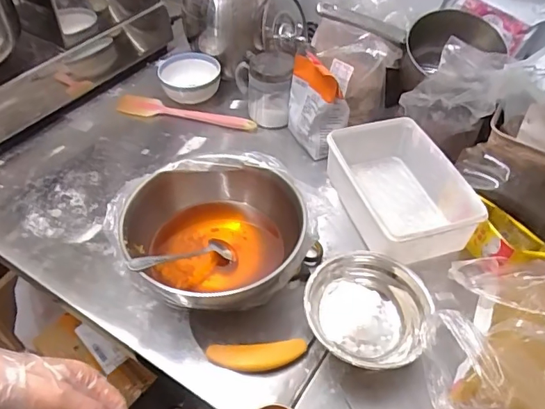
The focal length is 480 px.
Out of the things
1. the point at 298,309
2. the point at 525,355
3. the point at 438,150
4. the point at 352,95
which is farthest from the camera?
the point at 352,95

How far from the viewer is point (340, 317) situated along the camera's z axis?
59.0 centimetres

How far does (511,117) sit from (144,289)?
0.549 m

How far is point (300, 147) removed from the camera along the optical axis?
789 mm

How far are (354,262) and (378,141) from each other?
0.220 meters

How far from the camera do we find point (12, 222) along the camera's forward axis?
0.676 m

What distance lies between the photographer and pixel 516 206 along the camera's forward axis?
63.7cm

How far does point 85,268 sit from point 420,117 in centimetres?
52.3

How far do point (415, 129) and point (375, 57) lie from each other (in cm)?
12.2

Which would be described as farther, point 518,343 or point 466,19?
point 466,19

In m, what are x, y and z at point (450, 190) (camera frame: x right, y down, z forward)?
(0.245, -0.019, 0.665)

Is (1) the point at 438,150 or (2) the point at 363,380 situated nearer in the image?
(2) the point at 363,380

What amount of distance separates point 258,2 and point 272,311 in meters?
0.508

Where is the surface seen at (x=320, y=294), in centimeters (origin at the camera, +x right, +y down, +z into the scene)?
(5.8, 11.0, 59.1)

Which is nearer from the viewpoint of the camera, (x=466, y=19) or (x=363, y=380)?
(x=363, y=380)

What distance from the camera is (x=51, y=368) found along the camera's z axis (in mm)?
359

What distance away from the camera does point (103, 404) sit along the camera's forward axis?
0.377 m

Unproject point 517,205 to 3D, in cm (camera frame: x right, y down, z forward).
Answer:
(32.2, 0.1, 63.5)

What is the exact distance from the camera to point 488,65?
2.205 ft

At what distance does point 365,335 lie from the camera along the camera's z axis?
0.581 meters

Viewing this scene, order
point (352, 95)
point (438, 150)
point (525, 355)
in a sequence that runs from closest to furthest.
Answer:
point (525, 355) < point (438, 150) < point (352, 95)

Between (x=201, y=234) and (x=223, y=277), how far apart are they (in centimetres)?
6.6

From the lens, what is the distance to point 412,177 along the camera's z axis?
73.9cm
